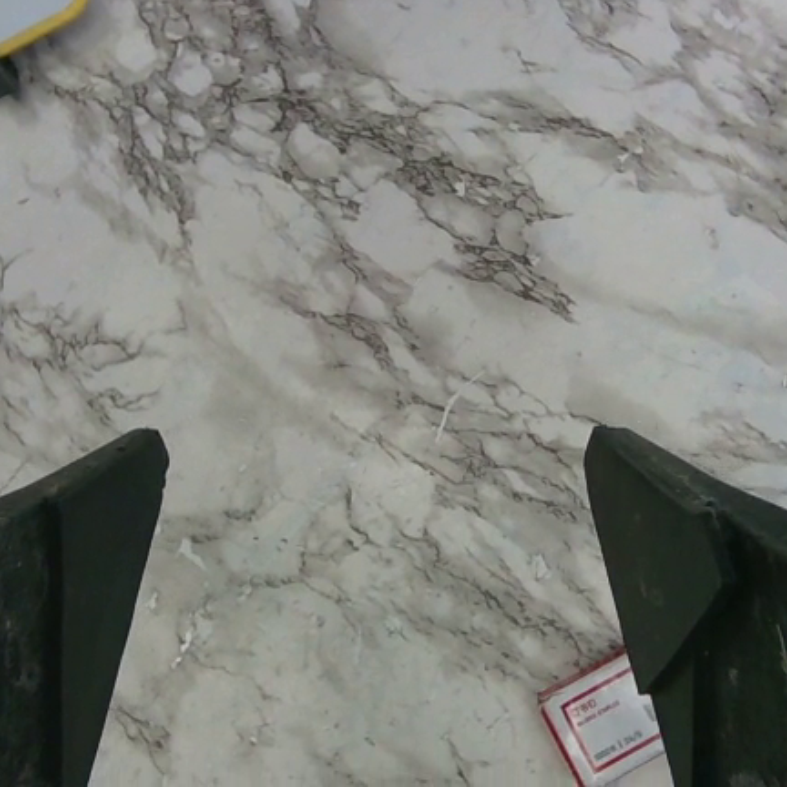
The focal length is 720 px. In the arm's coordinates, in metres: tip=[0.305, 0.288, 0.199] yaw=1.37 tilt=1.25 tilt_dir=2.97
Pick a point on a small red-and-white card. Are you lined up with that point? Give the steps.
Small red-and-white card: pixel (600, 722)
Spot straight below the gripper: (426, 541)
Error right in the image ~ 0.067 m
Error up in the image ~ -0.072 m
Image right, in the arm's axes = (cos(yaw), sin(yaw)) = (cos(1.37), sin(1.37)) = (0.199, 0.980)
Image up, in the arm's axes = (-sin(yaw), cos(yaw)) = (-0.980, 0.199)
Move = error right * image right + error up * image up = 0.067 * (0.199, 0.980) + (-0.072) * (-0.980, 0.199) = (0.084, 0.051) m
New position = tip + move = (0.305, 0.288) + (0.084, 0.051) = (0.389, 0.339) m
Distance to move = sqrt(0.084**2 + 0.051**2) = 0.098 m
Lined up (within 0.02 m)? 0.098 >= 0.02, so no
